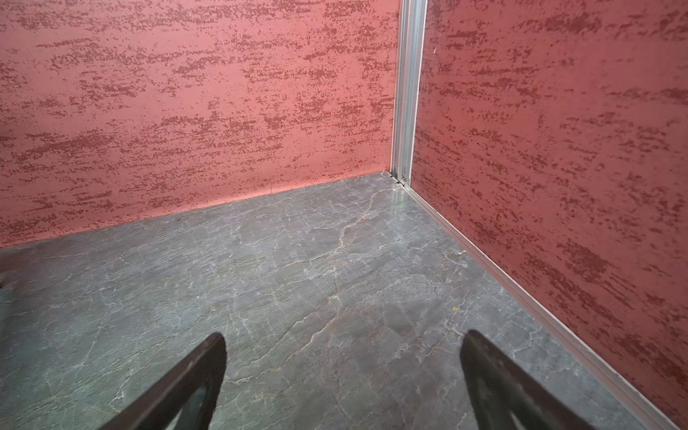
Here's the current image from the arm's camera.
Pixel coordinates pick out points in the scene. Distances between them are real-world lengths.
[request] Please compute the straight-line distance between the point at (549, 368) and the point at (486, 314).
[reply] Estimated: 5.4 cm.
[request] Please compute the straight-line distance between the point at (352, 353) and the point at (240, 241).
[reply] Estimated: 21.7 cm.
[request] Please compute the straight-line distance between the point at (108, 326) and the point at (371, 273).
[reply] Estimated: 28.2 cm.
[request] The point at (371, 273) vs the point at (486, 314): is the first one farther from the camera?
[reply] yep
